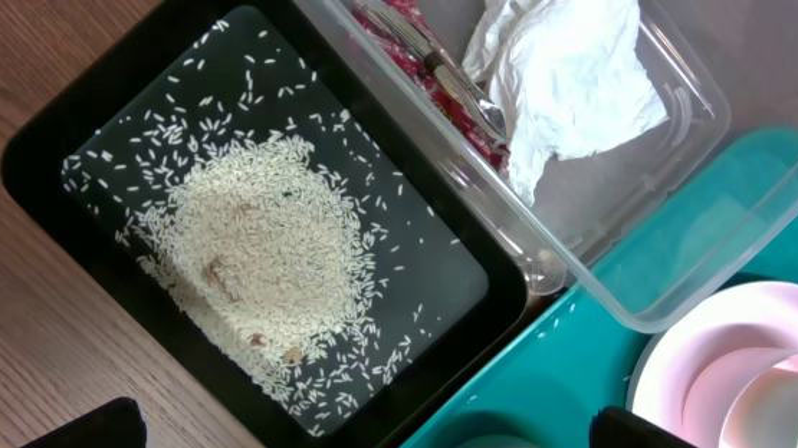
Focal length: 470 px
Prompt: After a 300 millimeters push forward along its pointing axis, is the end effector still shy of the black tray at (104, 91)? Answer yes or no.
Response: no

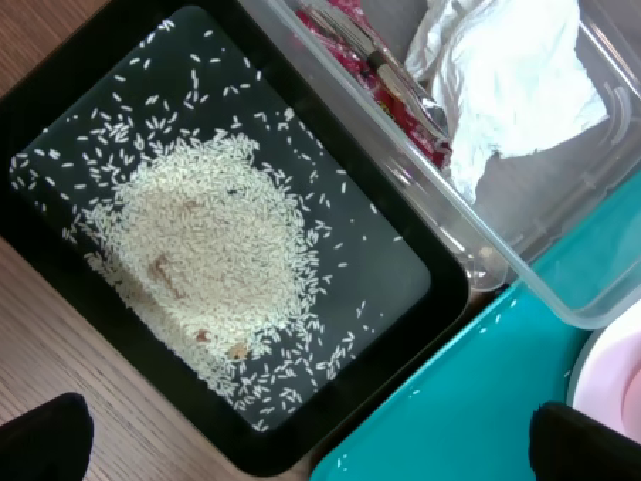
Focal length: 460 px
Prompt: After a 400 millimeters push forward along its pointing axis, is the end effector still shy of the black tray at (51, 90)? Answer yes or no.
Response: no

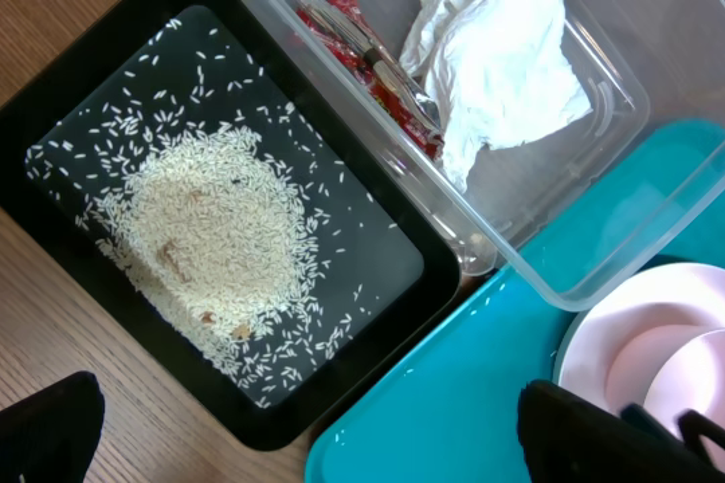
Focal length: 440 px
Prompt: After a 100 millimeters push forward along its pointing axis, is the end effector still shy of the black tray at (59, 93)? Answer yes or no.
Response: yes

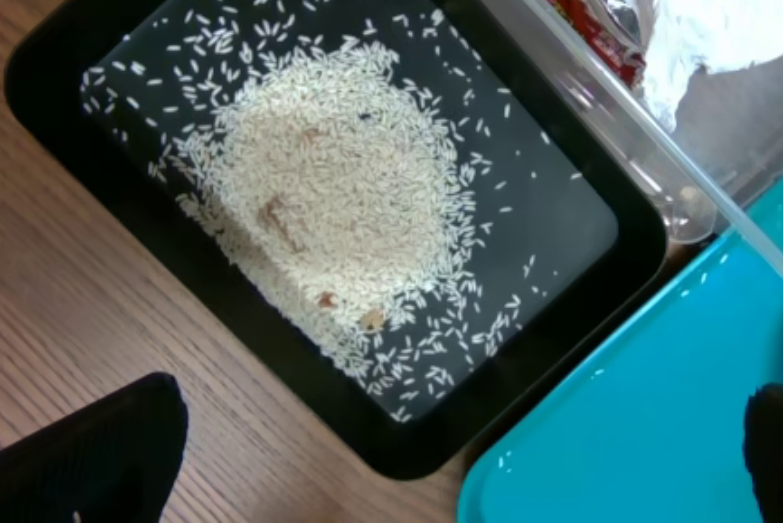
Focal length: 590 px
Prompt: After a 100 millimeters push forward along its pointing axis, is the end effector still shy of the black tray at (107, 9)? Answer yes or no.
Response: yes

